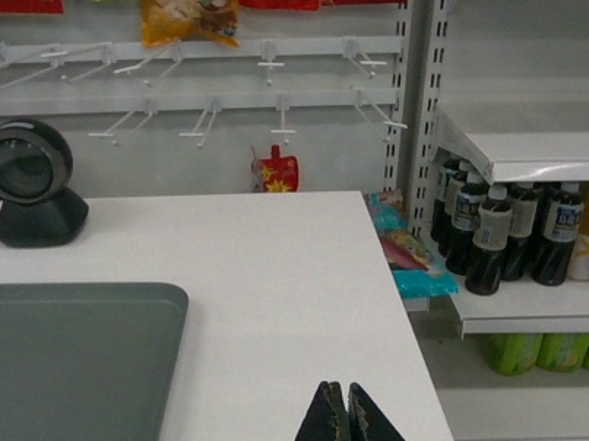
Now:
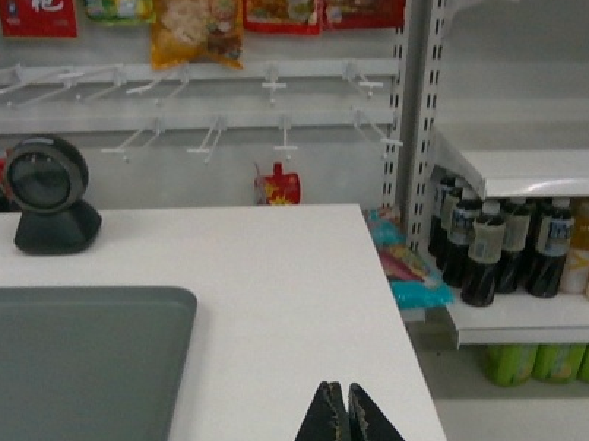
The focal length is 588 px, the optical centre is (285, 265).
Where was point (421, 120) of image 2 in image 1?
[425, 101]
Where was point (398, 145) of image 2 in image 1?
[400, 127]
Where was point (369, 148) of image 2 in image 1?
[370, 130]
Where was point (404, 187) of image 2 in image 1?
[406, 170]
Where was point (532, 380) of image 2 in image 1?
[537, 368]
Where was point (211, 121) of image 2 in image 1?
[205, 103]
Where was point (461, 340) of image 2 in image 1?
[465, 330]
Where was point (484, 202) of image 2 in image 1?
[491, 187]
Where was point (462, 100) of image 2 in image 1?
[467, 79]
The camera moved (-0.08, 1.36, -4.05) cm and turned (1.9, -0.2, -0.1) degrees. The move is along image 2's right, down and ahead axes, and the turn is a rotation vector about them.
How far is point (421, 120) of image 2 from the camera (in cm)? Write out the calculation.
In image 1: (425, 101)
Lens distortion: small
Corrected for the turn = (425, 101) rotated by (-1.9, 0.2, 0.1) degrees = (426, 122)
Shift in x = 426 − 421 = 5 px, too small to triangulate
Depth by eye ≈ 122.5 cm
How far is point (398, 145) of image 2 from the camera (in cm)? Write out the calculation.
In image 1: (400, 127)
Lens distortion: small
Corrected for the turn = (400, 127) rotated by (-1.9, 0.2, 0.1) degrees = (402, 148)
Shift in x = 402 − 398 = 4 px, too small to triangulate
Depth by eye ≈ 125.3 cm
